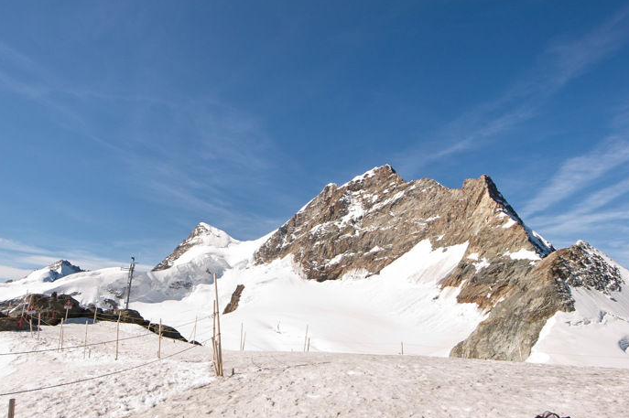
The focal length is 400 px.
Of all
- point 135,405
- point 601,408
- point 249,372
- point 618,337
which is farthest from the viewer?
point 618,337

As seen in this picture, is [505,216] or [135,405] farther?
[505,216]

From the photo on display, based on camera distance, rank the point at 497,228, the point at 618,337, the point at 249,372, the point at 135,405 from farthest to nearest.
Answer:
the point at 497,228
the point at 618,337
the point at 249,372
the point at 135,405

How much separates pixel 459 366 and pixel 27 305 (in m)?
30.9

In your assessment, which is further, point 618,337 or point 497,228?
point 497,228

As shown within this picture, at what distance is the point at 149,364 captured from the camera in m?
14.6

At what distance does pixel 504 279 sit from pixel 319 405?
46.7 m

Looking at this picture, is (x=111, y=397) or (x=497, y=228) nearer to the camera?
(x=111, y=397)

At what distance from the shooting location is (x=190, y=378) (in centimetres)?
1221

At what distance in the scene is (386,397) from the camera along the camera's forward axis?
8948mm

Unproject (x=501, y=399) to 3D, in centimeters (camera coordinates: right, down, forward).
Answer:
(384, 397, 860)

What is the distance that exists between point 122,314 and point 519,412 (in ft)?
137

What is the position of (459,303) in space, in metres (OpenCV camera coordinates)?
(18.80, 12.51, 54.02)

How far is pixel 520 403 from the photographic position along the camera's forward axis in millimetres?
8222

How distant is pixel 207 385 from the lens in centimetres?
1130

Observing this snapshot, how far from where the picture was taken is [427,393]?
362 inches

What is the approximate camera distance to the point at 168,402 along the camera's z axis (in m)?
9.78

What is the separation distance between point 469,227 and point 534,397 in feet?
214

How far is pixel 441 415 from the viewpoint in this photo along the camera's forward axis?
25.1 feet

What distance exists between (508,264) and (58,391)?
51.1 meters

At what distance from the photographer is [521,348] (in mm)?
30889

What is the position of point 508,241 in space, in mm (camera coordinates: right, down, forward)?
(25847, 4537, 55586)

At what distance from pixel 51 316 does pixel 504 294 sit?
4810 cm
